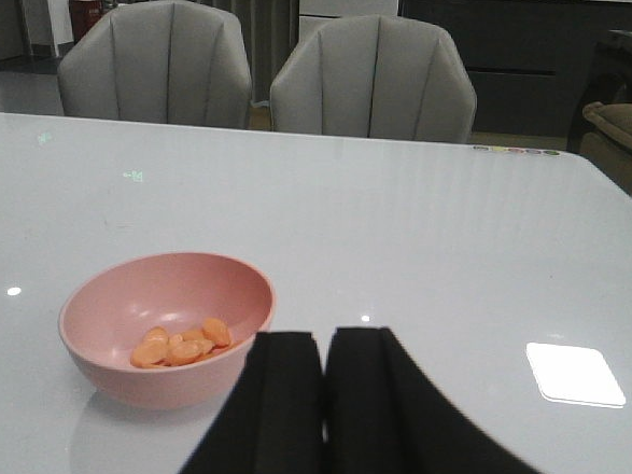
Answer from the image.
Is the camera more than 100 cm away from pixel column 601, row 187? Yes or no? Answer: no
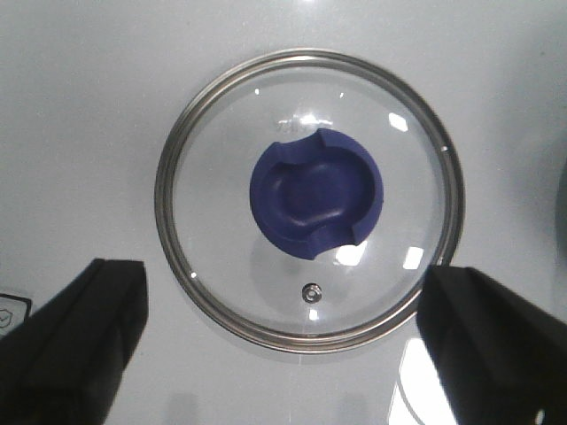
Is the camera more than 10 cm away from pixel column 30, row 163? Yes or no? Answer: yes
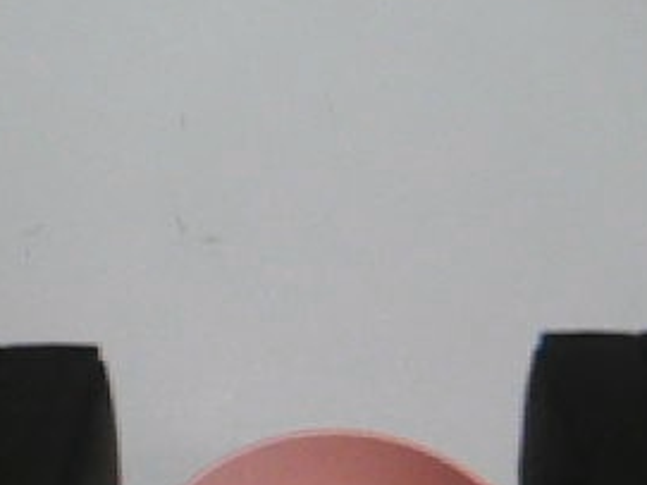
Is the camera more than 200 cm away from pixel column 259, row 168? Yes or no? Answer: no
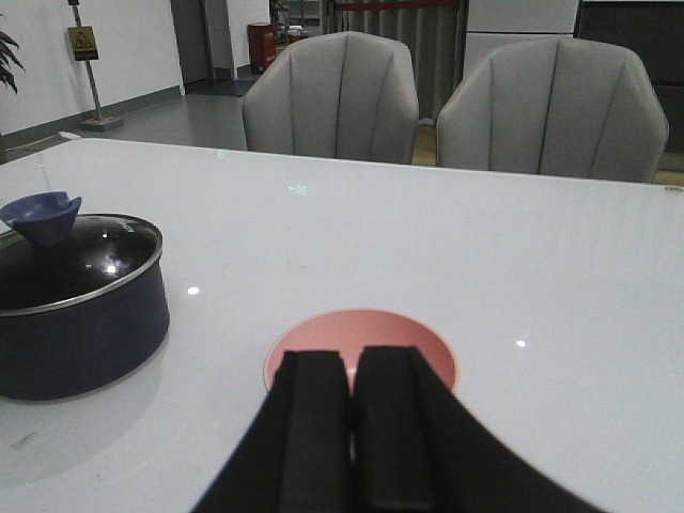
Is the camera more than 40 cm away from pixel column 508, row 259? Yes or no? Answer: yes
